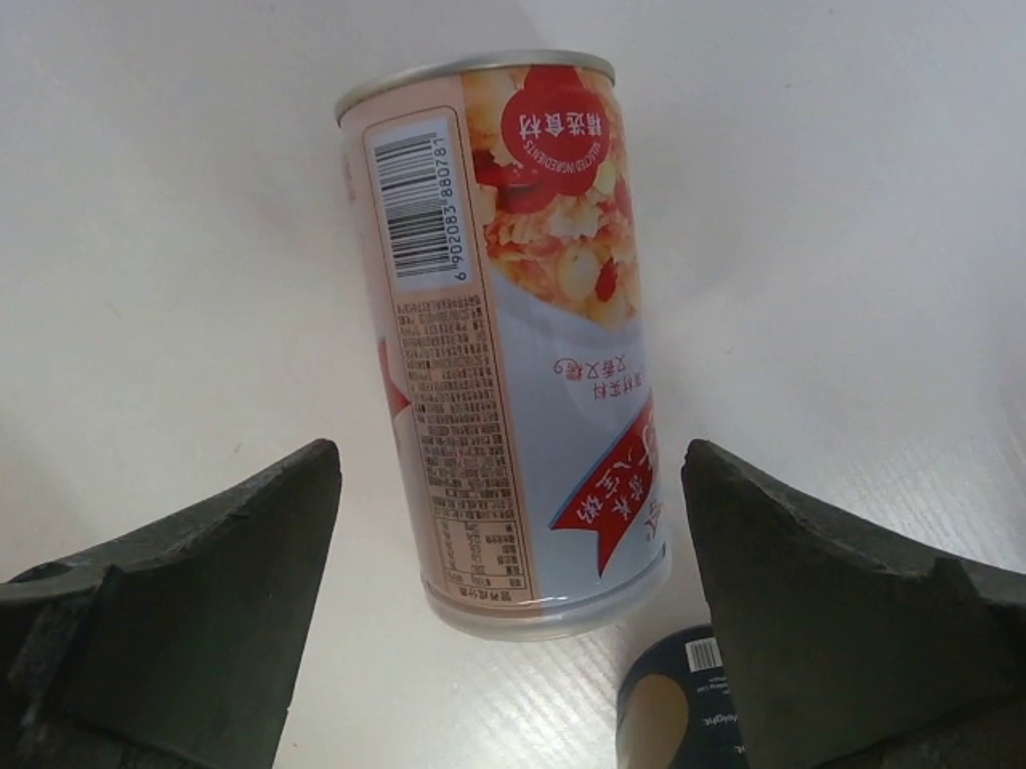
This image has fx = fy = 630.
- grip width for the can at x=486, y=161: 2.2 in
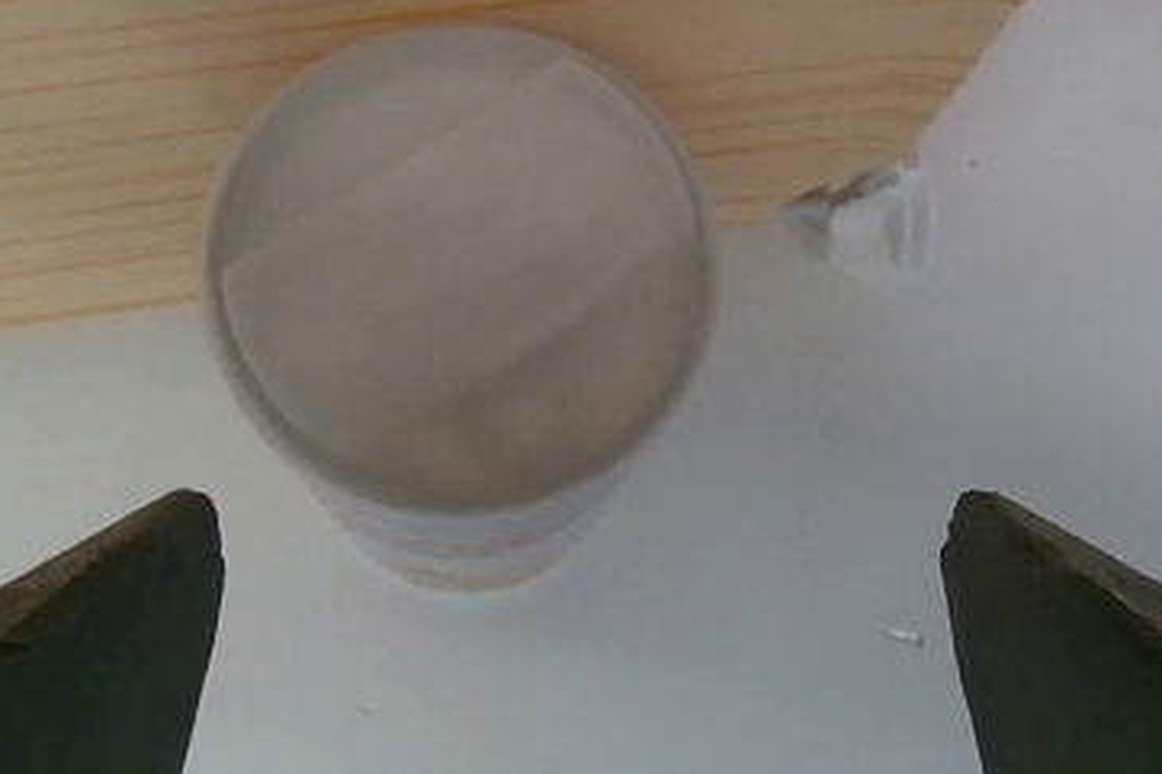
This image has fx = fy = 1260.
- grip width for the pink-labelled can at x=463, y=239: 2.5 in
